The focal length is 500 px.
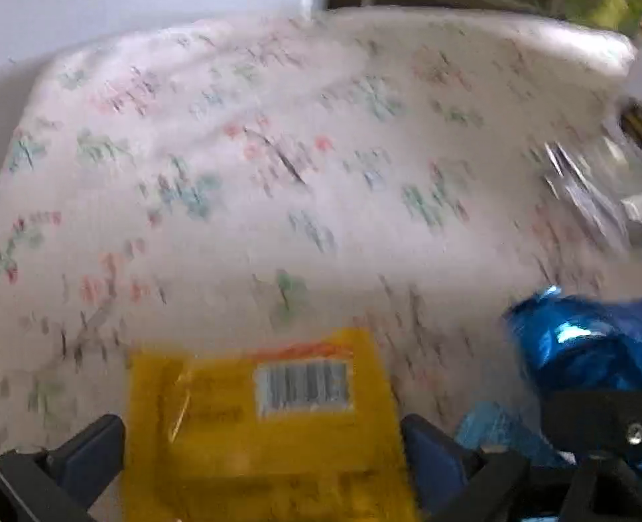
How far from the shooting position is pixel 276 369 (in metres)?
0.137

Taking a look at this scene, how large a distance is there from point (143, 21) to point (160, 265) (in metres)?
0.255

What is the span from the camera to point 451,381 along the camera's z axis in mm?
170

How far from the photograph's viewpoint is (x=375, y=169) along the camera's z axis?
0.235 metres

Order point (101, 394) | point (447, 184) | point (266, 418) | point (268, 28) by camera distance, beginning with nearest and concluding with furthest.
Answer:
1. point (266, 418)
2. point (101, 394)
3. point (447, 184)
4. point (268, 28)

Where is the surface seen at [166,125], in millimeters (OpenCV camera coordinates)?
(-81, -73, 248)

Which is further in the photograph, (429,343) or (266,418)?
(429,343)

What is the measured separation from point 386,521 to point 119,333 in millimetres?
114

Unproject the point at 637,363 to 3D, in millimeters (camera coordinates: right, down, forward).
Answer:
(94, 27, 121)

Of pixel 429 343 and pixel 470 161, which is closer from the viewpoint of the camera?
pixel 429 343

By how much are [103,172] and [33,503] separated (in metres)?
0.188

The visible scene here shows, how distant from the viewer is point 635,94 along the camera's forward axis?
0.807 feet

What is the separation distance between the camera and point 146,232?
0.200 metres

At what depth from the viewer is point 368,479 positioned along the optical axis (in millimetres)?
121

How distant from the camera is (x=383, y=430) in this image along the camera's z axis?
5.05 inches

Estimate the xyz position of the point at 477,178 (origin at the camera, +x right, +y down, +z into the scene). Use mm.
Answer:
(80, -43, 240)

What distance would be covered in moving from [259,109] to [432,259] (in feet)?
0.420

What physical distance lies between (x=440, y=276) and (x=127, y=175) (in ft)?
0.491

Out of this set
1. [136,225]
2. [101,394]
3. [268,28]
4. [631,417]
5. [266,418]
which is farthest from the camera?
[268,28]

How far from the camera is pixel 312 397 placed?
0.434 ft

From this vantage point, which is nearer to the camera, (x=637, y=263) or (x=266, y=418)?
(x=266, y=418)

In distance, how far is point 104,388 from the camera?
0.510 feet

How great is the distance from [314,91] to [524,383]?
0.194 metres
